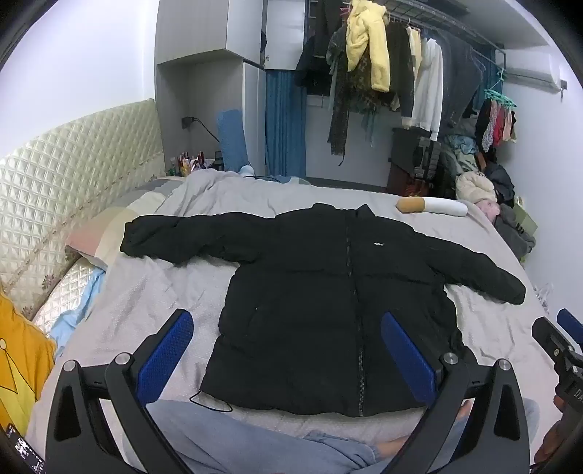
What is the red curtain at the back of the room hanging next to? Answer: The curtain is blue, not red, and it hangs next to a grey cabinet.
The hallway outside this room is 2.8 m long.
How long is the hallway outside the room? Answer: The hallway is 2.8 m long.
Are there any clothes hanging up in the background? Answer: Yes, several clothes are hanging from a rail at the back of the room.
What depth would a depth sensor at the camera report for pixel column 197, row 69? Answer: 114.9 centimetres
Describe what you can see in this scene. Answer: A black jacket is spread out flat on a bed with a pale grey sheet, and black and blue gripper fingers show along the bottom of the view. Behind the bed, clothes hang from a rail near a blue curtain and grey cabinets. A padded cream headboard stands on the left and a white air conditioner is mounted on the wall at the upper right.
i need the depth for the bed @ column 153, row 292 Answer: 48.8 centimetres
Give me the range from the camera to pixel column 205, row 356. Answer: 39.2 centimetres
